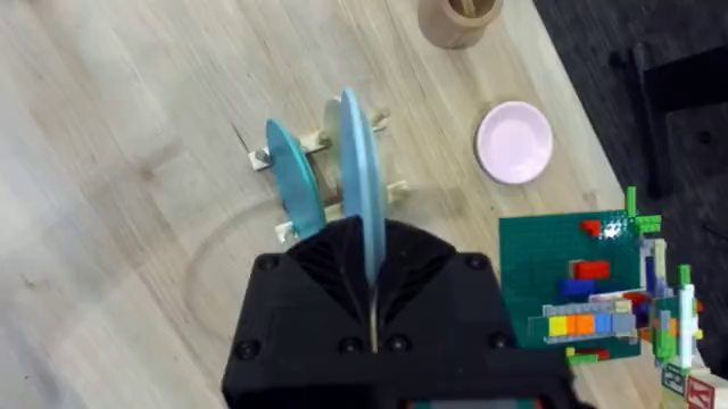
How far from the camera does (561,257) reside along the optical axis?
0.43 m

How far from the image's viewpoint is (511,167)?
409 mm

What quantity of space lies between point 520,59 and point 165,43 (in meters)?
0.33

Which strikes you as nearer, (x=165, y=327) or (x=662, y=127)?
(x=165, y=327)

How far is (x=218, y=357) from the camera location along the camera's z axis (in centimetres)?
37.6

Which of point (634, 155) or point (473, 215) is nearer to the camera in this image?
point (473, 215)

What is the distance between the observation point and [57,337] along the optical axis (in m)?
0.35

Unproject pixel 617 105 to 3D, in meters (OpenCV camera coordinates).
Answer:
(0.834, -0.315, 1.397)

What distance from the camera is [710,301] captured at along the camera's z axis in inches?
59.47

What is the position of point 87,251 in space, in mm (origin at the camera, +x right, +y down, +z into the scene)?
(-240, 45, 353)

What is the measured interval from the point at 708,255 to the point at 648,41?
31.24 inches

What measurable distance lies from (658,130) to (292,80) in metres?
1.41

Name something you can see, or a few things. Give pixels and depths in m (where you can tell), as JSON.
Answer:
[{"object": "racked blue plate", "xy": [291, 181]}, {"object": "rack", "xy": [394, 191], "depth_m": 0.386}, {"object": "small pink dish", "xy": [514, 143], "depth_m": 0.410}]

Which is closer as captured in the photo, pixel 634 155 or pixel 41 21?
pixel 41 21

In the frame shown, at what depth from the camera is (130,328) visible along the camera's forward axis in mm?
362

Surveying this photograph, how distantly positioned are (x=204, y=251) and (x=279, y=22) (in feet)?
0.71

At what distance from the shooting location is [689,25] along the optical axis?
1436mm

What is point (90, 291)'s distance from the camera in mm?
355
